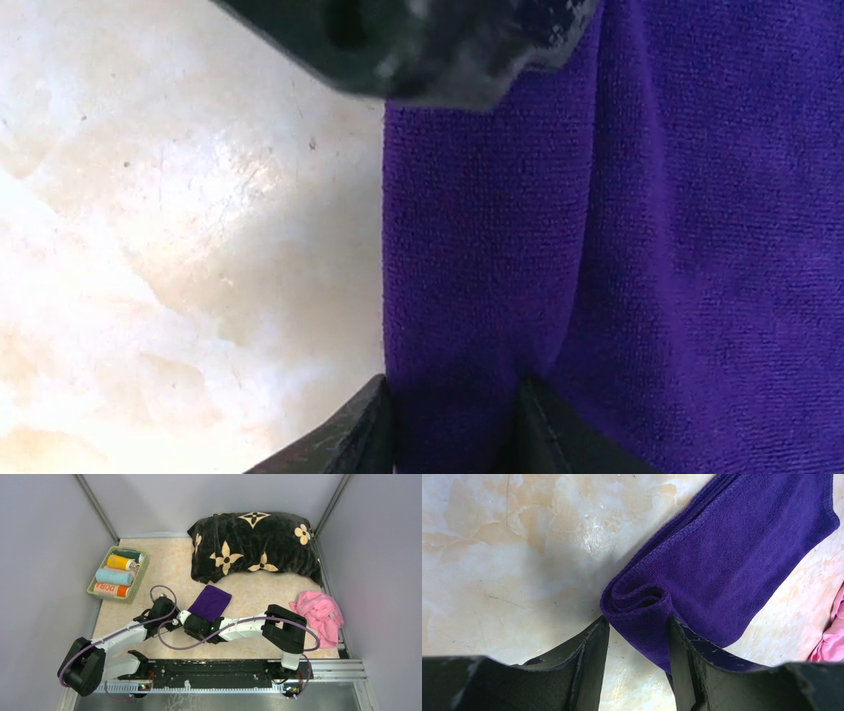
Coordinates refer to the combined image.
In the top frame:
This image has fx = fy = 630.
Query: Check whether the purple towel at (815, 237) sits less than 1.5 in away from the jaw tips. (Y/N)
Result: N
